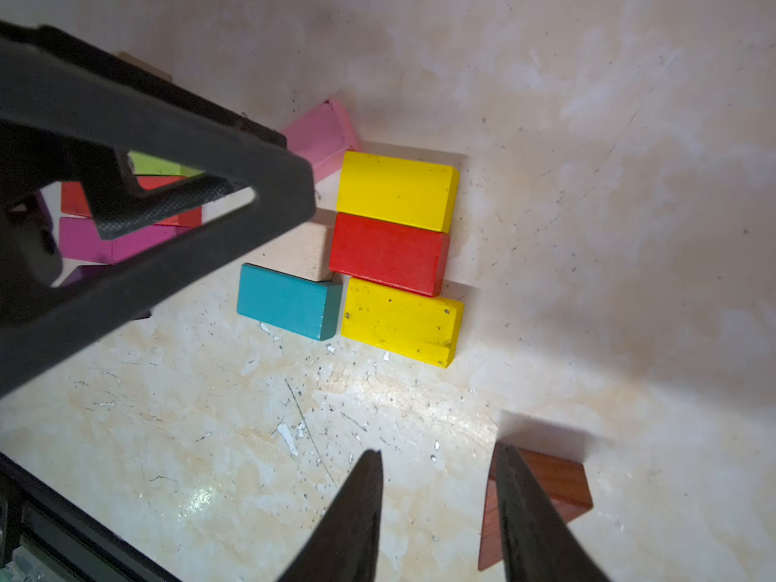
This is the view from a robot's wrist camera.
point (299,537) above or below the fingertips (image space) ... below
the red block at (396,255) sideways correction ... 2.3 cm to the left
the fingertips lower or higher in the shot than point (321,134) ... lower
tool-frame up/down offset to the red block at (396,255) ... 2.3 cm up
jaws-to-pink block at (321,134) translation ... 6.5 cm to the left, 7.4 cm up and 13.0 cm forward
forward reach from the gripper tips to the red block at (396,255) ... 9.2 cm
